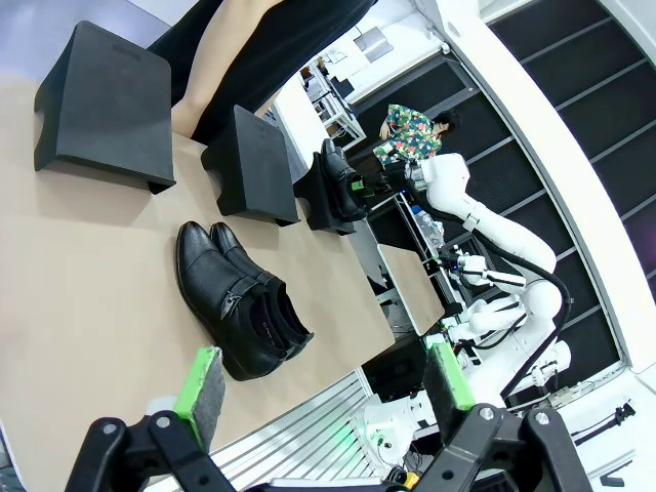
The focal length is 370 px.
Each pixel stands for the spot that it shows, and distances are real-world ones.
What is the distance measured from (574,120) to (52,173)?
5218mm

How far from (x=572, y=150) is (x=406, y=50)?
2.796 meters

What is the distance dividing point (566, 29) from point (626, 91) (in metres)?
1.219

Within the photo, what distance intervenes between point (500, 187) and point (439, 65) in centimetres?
207.9

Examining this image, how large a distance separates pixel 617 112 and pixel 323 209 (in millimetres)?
4813

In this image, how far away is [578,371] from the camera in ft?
12.801

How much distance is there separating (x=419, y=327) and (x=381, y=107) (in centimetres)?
424.3

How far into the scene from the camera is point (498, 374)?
87.7 centimetres

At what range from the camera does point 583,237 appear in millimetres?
3786

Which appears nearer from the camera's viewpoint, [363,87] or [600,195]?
[600,195]

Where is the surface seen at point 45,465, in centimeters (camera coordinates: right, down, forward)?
(-27.1, 20.6, 23.8)

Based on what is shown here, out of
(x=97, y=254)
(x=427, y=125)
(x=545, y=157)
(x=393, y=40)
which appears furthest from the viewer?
(x=393, y=40)

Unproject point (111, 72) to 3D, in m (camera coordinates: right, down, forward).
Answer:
(-0.324, -0.269, 0.446)

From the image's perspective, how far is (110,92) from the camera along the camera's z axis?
0.441 meters

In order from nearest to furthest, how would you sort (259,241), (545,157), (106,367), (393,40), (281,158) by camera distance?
(106,367)
(259,241)
(281,158)
(545,157)
(393,40)

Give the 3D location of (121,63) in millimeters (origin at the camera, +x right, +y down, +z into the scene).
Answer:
(-321, -295, 466)

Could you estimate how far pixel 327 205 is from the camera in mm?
1104

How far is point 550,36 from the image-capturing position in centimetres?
388.3

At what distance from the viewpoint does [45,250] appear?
1.168ft

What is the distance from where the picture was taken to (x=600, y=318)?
3818mm

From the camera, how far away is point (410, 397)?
107.1cm

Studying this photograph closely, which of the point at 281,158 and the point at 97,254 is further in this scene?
the point at 281,158

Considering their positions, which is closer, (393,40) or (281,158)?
(281,158)
